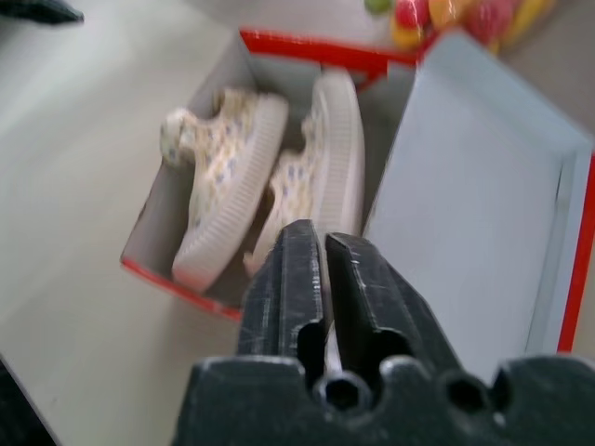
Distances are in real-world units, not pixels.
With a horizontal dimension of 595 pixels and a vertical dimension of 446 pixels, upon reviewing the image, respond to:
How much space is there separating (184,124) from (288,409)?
0.209 meters

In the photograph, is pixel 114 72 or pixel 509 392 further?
pixel 114 72

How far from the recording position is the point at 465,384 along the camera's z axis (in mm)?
58

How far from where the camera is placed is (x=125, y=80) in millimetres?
376

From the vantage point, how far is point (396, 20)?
0.919 feet

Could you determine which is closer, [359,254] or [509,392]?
[509,392]

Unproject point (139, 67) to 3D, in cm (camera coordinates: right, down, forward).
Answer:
(-15.9, -16.0, 37.7)

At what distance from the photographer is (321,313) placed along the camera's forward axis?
0.063 metres

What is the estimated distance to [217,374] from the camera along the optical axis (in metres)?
0.057

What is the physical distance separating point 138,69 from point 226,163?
23.2 centimetres

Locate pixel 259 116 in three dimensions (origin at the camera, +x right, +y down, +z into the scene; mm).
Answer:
(-21, -66, 230)

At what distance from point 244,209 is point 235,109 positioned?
7.8 cm

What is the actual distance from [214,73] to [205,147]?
6.1cm

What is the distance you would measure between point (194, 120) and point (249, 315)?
19.6 centimetres

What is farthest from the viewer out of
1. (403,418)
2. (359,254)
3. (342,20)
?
(342,20)

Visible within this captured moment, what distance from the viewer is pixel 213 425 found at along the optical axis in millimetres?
51

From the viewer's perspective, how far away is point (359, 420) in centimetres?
5.3

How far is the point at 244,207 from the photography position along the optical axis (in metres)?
0.207

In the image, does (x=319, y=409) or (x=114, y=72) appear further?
(x=114, y=72)

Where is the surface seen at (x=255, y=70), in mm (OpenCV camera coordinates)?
(-29, -112, 272)

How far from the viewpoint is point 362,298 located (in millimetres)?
66

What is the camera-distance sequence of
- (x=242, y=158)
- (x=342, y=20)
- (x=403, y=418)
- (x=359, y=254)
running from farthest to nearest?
(x=342, y=20) > (x=242, y=158) > (x=359, y=254) > (x=403, y=418)

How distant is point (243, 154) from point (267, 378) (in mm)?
178
